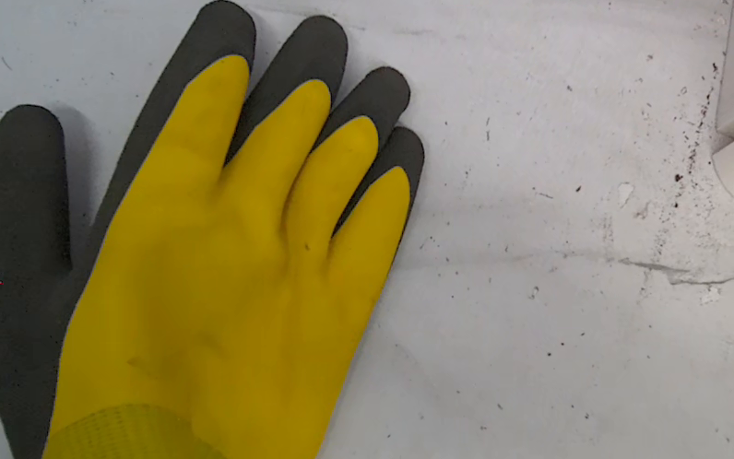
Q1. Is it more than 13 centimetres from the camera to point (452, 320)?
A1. Yes.

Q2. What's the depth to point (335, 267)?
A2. 21.5 centimetres.

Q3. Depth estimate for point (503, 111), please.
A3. 26.4 centimetres.

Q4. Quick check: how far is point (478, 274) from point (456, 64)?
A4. 8.6 centimetres.

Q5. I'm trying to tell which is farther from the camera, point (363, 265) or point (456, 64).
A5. Point (456, 64).

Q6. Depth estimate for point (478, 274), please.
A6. 24.1 centimetres.

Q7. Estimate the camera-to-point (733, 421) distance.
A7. 23.6 centimetres.

